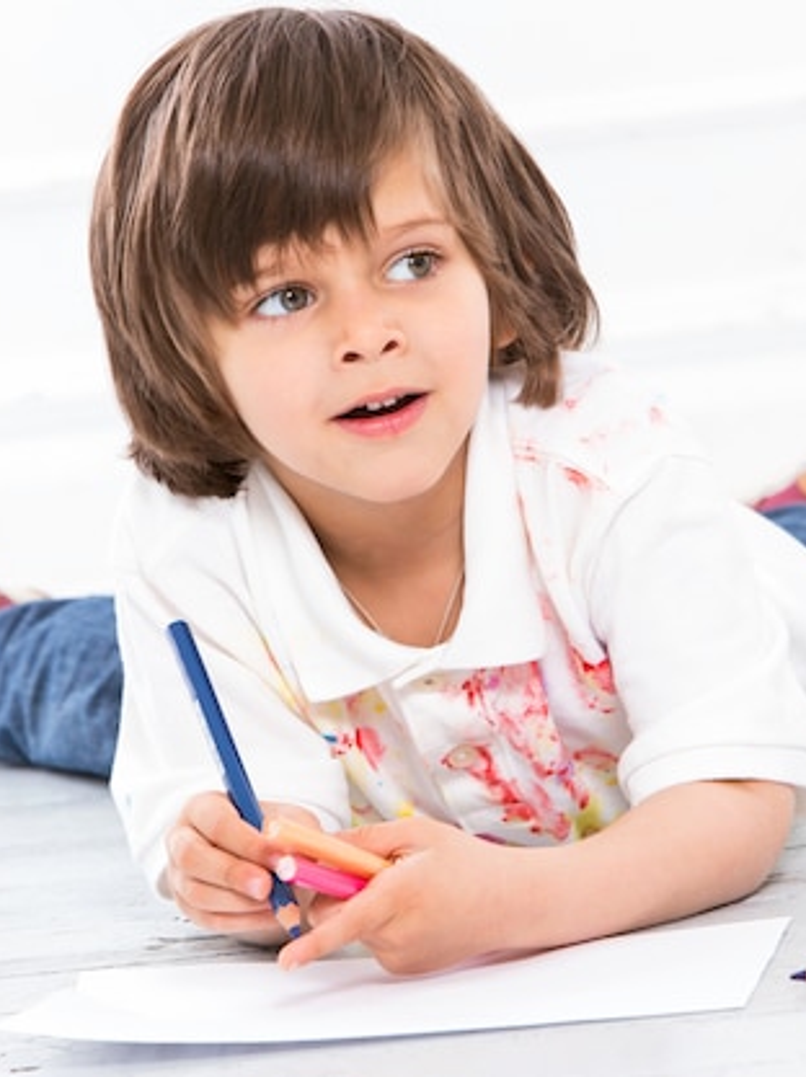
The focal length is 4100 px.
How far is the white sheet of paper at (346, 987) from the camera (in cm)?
157.5
